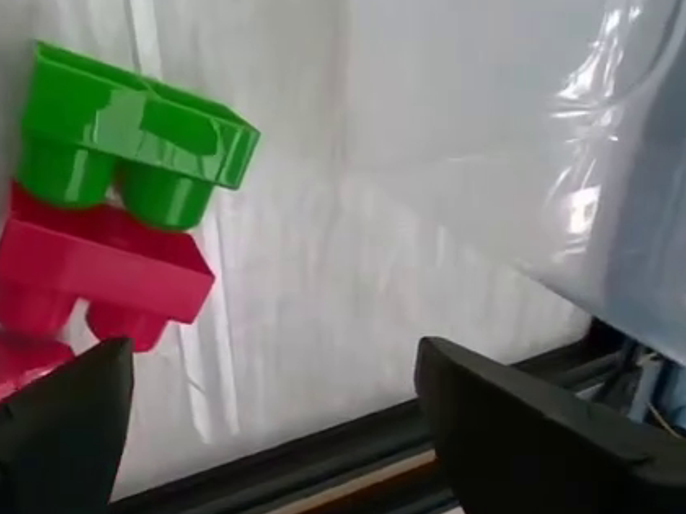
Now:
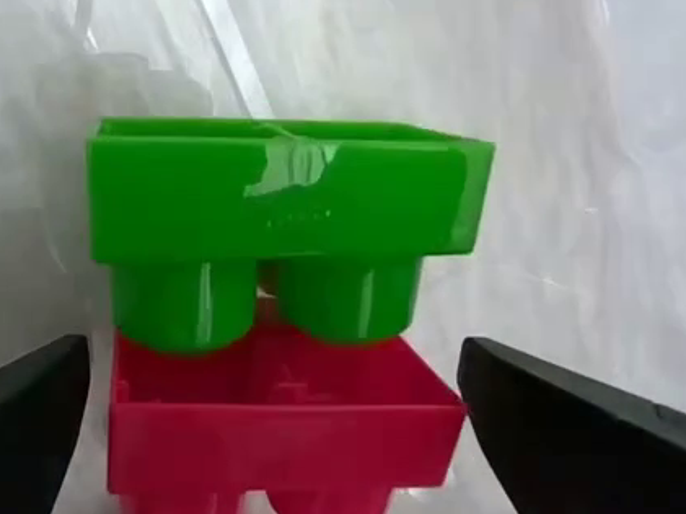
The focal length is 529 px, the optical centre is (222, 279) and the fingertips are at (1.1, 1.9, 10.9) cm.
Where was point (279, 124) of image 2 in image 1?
[151, 82]
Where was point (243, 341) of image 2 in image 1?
[93, 210]
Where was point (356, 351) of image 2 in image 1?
[161, 234]
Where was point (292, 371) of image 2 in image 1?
[121, 235]
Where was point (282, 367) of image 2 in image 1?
[115, 231]
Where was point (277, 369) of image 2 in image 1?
[112, 230]
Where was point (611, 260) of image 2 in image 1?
[332, 229]
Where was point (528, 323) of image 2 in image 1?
[274, 257]
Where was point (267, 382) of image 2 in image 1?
[104, 236]
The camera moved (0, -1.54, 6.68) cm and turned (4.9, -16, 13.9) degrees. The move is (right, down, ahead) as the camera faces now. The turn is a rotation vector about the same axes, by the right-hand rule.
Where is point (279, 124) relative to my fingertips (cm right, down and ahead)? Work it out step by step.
Match in image 1: (151, 82)
Lens distortion: small, but the point shifts too little to triangulate reliably
Estimated depth ≈ 10.4 cm
Right of the camera = (x - centre x) · depth / focal length = (279 - 222) · 10.4 / 529 = 1.1 cm
Down from the camera = (y - centre y) · depth / focal length = (124 - 279) · 10.4 / 529 = -3.0 cm
Offset = (right, down, depth) - fingertips = (1.1, -3.0, 10.4) - (1.1, 1.9, 10.9) = (0.0, -4.9, -0.5) cm
Would closing now pinch that exact spot? no
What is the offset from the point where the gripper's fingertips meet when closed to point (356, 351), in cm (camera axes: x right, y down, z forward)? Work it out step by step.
Match in image 1: (161, 234)
Lens distortion: small
Without the rotation = (161, 234) rotated by (-4.9, 16, -13.9) degrees = (305, 277)
Parallax in y = 277 - 351 = -74 px
Pixels from centre = 277 - 279 = -2 px
Depth = (focal length · move down - pixels from centre · move ahead) / parallax = (529 · (-1.54) - (-2) · 6.68) / (-74) = (-814.66 - (-13.36)) / (-74) = -801.3 / (-74) = 10.8 cm
Right of the camera = (x - centre x) · depth / focal length = (356 - 222) · 10.8 / 529 = 2.7 cm
Down from the camera = (y - centre y) · depth / focal length = (351 - 279) · 10.8 / 529 = 1.5 cm
Offset = (right, down, depth) - fingertips = (2.7, 1.5, 10.8) - (1.1, 1.9, 10.9) = (1.6, -0.4, -0.1) cm
Would closing now pinch that exact spot? yes
